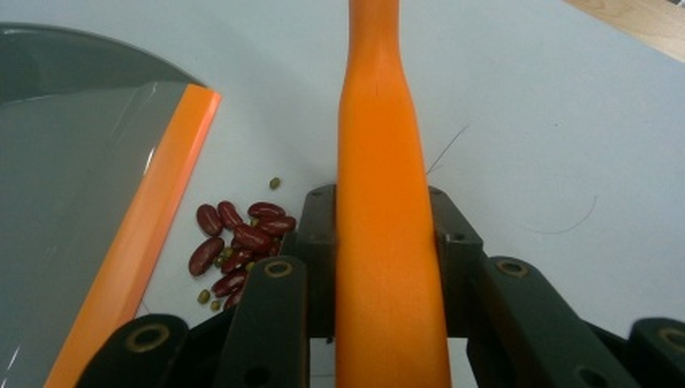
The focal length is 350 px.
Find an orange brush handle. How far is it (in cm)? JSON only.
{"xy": [391, 333], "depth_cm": 6.9}
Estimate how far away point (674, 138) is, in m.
0.183
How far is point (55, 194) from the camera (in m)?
0.156
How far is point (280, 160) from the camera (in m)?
0.169
